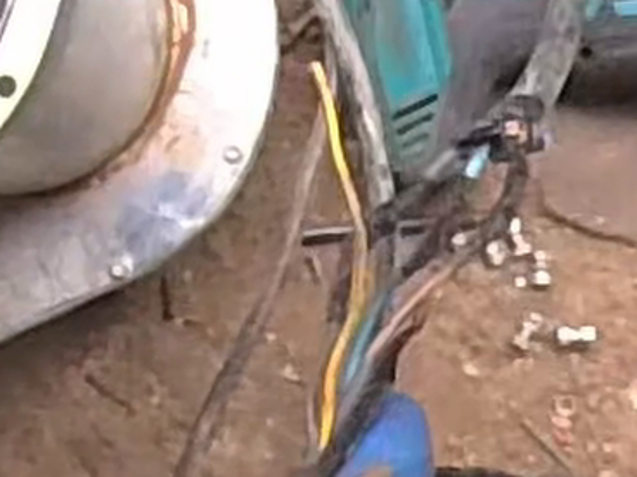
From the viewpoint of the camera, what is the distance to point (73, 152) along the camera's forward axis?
0.510m

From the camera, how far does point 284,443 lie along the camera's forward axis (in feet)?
2.046

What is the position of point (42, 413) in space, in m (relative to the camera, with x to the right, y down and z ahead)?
(-0.129, 0.082, 0.634)

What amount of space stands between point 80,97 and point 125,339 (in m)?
0.155

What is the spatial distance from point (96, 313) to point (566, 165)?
22.6cm

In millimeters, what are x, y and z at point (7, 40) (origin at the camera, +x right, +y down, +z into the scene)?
(-69, -44, 292)

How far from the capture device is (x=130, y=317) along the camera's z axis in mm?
625

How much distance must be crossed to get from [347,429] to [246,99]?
0.945ft

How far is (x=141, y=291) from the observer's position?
2.046ft

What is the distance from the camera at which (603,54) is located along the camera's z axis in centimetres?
55.0

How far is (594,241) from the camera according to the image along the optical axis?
59.6cm

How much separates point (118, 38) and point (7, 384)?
0.656 feet

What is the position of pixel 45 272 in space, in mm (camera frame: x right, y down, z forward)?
(-108, 13, 530)

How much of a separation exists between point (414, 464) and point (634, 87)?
355 millimetres

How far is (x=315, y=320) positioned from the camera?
620 millimetres

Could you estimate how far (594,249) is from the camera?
59.7 cm

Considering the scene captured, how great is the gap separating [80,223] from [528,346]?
210 mm

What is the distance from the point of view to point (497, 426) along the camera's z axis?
0.613 metres
